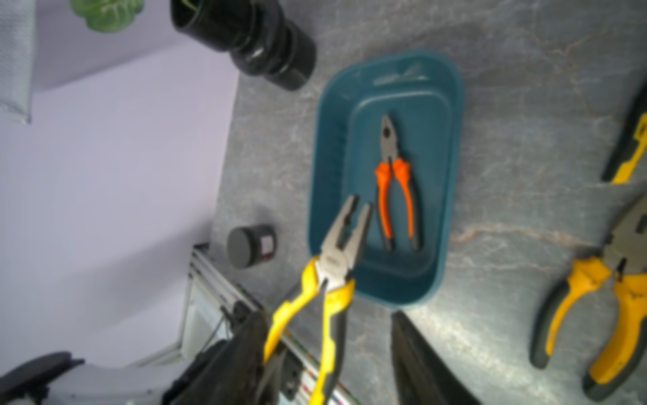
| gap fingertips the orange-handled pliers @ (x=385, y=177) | 0.220 m |
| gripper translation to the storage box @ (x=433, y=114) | Right by 0.127 m; up by 0.048 m; forward by 0.219 m |
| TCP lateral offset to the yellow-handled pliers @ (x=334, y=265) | Right by 0.005 m |
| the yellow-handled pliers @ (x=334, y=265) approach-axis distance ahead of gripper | 0.055 m |
